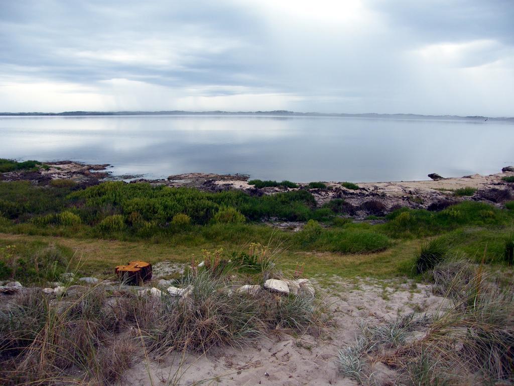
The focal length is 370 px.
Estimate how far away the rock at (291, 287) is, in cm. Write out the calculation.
Endpoints: (289, 279), (296, 294)
Actual size ≈ 26.6 cm
Size in the image = sqrt((296 - 289)^2 + (294 - 279)^2) = 17 px
Depth = focal length * actual size / size in the image = 370 * 26.6 / 17 = 578.9 cm
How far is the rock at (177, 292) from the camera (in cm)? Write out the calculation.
Endpoints: (166, 290), (192, 290)
Actual size ≈ 36.4 cm
Size in the image = 192 - 166 = 26 px
Depth = focal length * actual size / size in the image = 370 * 36.4 / 26 = 518.0 cm
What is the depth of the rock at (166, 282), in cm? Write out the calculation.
Endpoints: (158, 282), (172, 283)
Actual size ≈ 26.0 cm
Size in the image = sqrt((172 - 158)^2 + (283 - 282)^2) = 14 px
Depth = focal length * actual size / size in the image = 370 * 26.0 / 14 = 687.1 cm
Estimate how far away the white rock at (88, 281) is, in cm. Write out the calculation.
Endpoints: (78, 279), (98, 281)
Actual size ≈ 34.7 cm
Size in the image = sqrt((98 - 78)^2 + (281 - 279)^2) = 20 px
Depth = focal length * actual size / size in the image = 370 * 34.7 / 20 = 642.0 cm
